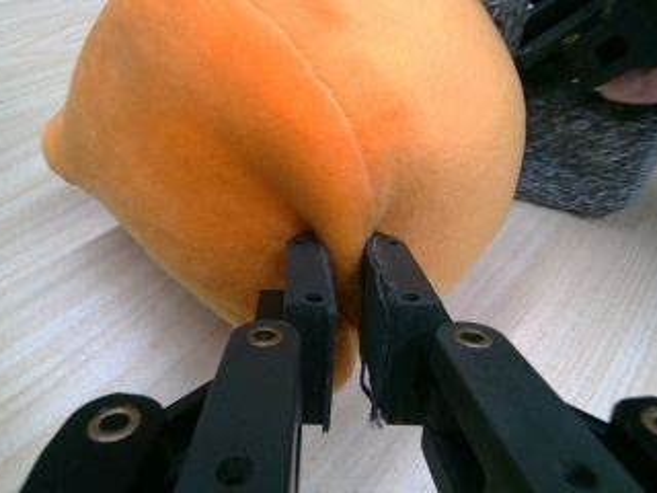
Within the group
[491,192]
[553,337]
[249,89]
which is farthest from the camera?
[553,337]

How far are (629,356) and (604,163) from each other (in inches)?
3.17

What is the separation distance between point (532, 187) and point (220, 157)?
0.558 feet

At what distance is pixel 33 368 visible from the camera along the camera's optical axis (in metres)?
0.129

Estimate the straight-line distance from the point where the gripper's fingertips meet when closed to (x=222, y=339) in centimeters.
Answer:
5.5

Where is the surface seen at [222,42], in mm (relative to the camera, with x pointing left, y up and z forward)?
(19, 36, 78)

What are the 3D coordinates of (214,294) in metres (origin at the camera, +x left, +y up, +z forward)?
(0.029, -0.012, 0.110)

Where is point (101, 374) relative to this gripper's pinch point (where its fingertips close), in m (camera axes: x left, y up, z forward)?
(0.072, -0.032, 0.018)

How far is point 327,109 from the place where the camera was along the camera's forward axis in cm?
8.1

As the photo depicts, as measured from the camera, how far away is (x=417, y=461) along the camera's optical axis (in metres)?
0.137

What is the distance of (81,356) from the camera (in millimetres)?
134

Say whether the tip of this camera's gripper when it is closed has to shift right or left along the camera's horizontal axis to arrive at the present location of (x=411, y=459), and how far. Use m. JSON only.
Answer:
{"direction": "right", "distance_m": 0.022}

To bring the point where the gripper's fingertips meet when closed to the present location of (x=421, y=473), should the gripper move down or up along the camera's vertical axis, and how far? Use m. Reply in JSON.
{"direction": "down", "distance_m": 0.060}

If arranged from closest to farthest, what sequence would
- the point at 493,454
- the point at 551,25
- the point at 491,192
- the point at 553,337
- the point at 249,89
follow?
the point at 493,454 < the point at 249,89 < the point at 491,192 < the point at 553,337 < the point at 551,25

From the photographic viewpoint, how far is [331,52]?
0.085 m

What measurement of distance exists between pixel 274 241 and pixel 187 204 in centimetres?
2.0

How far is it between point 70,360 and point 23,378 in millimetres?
13

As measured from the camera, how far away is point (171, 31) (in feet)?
0.257

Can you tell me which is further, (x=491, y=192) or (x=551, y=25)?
(x=551, y=25)

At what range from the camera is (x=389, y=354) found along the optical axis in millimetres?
72

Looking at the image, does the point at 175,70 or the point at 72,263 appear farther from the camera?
the point at 72,263

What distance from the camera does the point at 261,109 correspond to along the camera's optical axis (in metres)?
0.081

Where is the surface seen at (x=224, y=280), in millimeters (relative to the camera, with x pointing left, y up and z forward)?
(25, -8, 104)

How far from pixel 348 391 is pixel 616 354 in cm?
10.8

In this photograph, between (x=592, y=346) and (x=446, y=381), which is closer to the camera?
(x=446, y=381)

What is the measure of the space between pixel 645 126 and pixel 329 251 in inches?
6.40

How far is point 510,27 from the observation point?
0.172 metres
